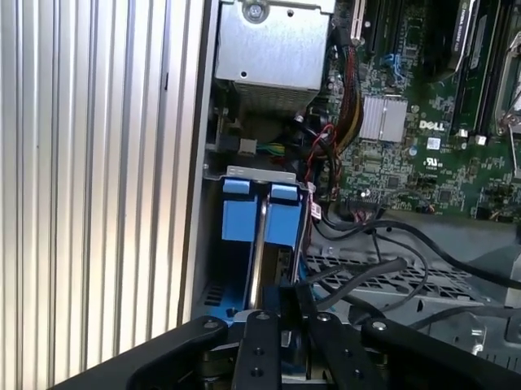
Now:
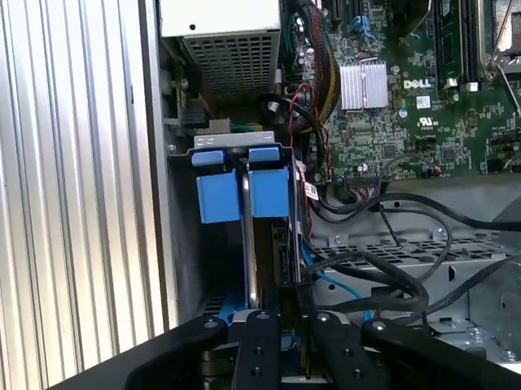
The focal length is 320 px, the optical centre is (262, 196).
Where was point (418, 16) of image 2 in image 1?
[446, 72]
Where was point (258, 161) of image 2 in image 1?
[278, 197]
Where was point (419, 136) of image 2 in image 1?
[422, 174]
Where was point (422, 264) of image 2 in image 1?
[397, 294]
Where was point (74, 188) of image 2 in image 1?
[100, 161]
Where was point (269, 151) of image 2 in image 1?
[289, 192]
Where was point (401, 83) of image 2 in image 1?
[418, 122]
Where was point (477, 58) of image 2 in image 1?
[492, 112]
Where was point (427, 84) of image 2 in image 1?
[441, 128]
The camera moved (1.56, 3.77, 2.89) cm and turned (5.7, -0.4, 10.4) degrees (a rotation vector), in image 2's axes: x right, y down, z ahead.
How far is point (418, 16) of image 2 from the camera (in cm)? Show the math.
Match in image 1: (446, 72)
Lens distortion: small
With the camera's turn undone = (446, 72) rotated by (-5.7, 0.4, -10.4) degrees = (420, 77)
Shift in y = 77 - 16 = 61 px
Pixels from centre = 77 - 196 = -119 px
Depth = (focal length × move down - pixels from centre × move ahead) / shift = (320 × 3.77 - (-119) × 2.89) / 61 = (1206.4 - (-343.91)) / 61 = 1550.31 / 61 = 25.4 cm
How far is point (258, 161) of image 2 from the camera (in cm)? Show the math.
Match in image 1: (278, 197)
Lens distortion: small
With the camera's turn undone = (278, 197) rotated by (-5.7, 0.4, -10.4) degrees = (283, 226)
Shift in y = 226 - 161 = 65 px
Pixels from centre = 226 - 196 = 30 px
Depth = (focal length × move down - pixels from centre × move ahead) / shift = (320 × 3.77 - 30 × 2.89) / 65 = (1206.4 - 86.7) / 65 = 1119.7 / 65 = 17.2 cm
